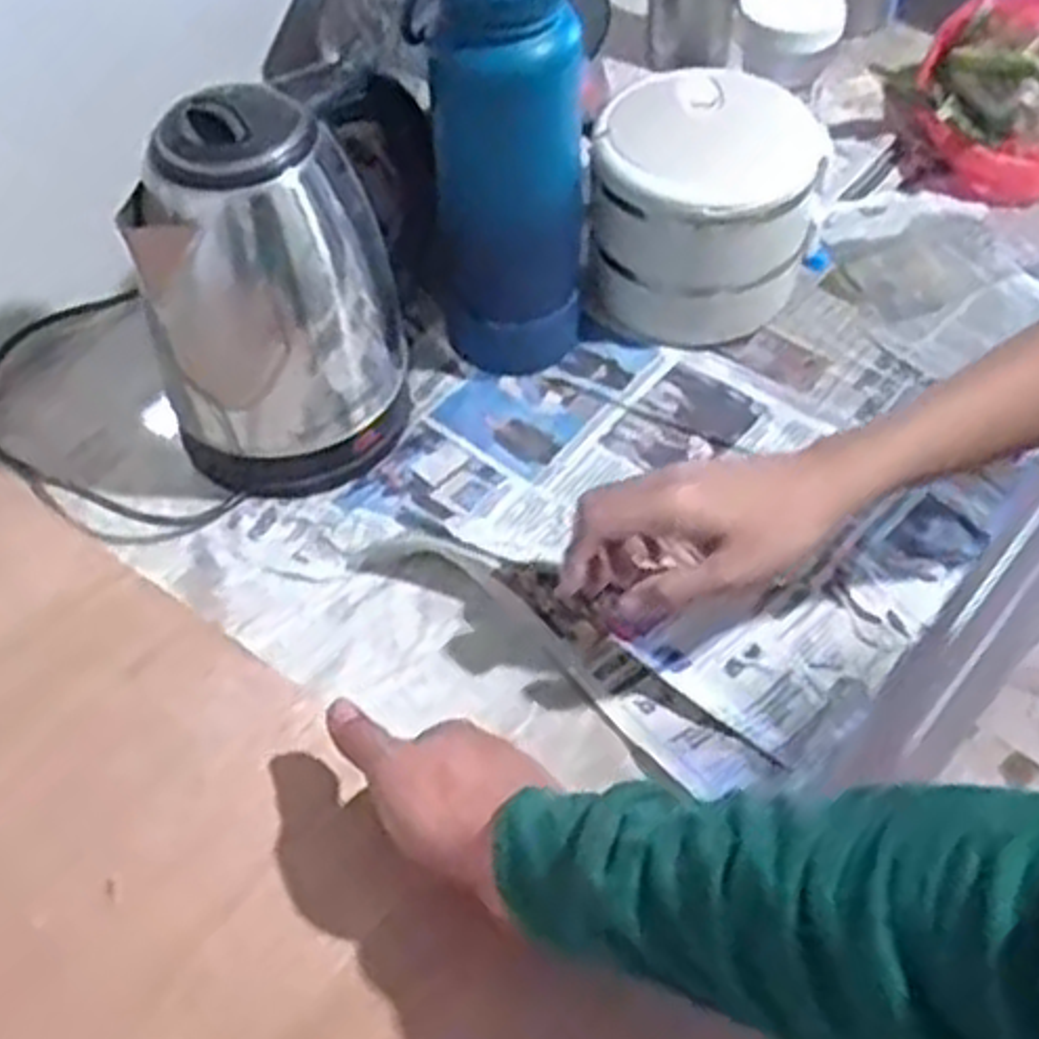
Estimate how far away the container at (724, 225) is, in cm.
89.5
